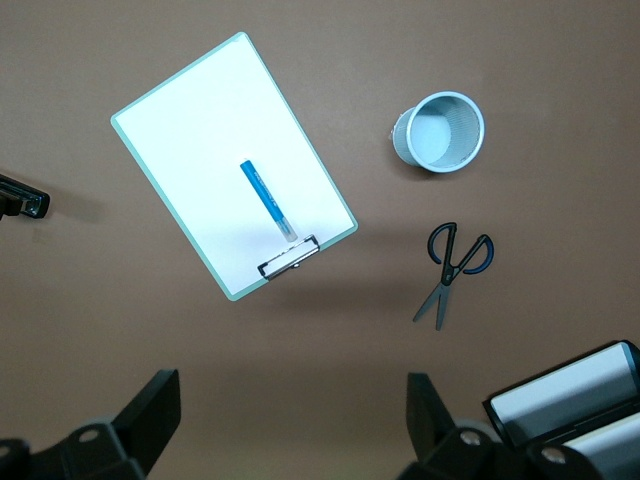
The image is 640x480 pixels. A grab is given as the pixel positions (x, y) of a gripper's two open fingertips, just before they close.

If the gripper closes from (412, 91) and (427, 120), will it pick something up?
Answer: Yes

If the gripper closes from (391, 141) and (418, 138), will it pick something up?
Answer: Yes

